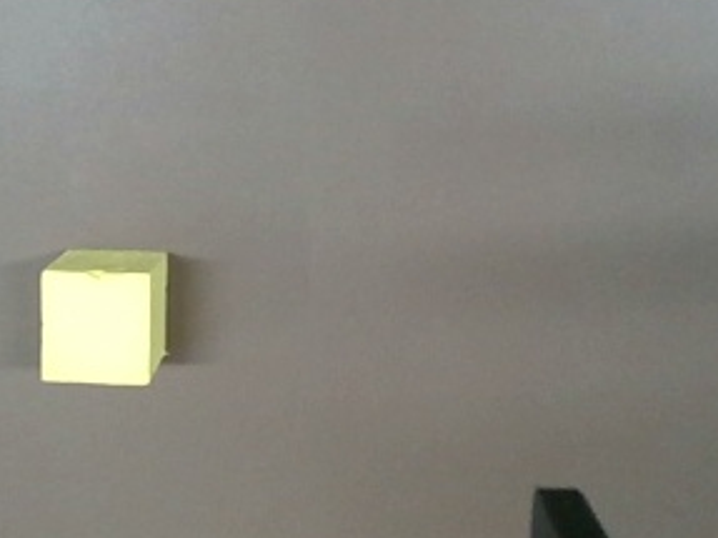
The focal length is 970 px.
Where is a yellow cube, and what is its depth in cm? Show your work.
Pixel: (103, 336)
Opposite edges: (103, 251), (103, 384)
Apparent span = 384 - 251 = 133 px
Real span ≈ 7.4 cm
Depth = focal length × real span / apparent span = 970 × 7.4 / 133 = 54.0 cm
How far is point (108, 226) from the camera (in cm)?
57.8
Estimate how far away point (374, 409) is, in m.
0.591
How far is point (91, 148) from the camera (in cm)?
57.1
